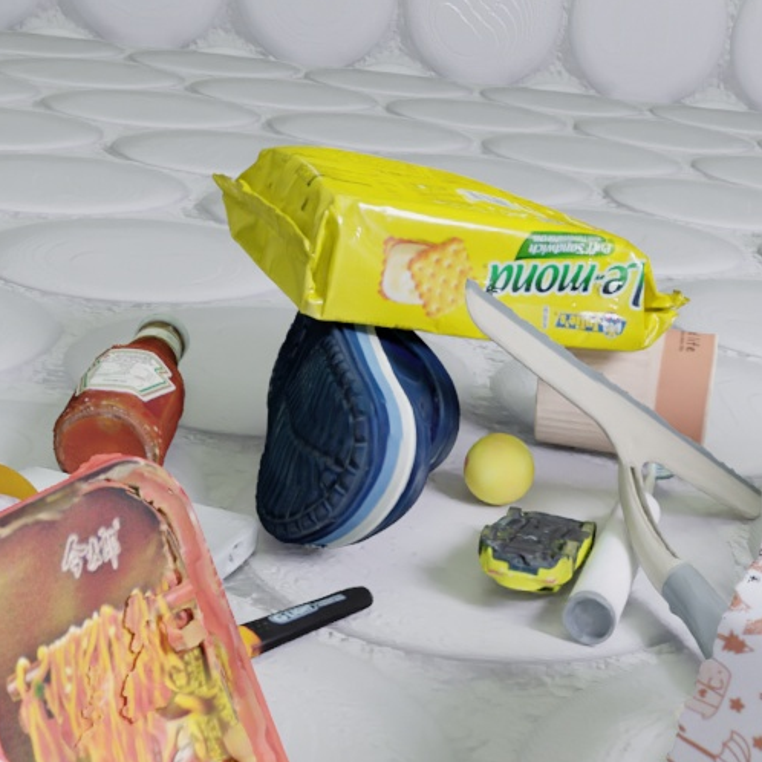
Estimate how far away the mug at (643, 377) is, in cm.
89.4
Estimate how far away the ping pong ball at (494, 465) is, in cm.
79.1
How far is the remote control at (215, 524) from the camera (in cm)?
69.6
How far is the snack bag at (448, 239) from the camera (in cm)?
80.9
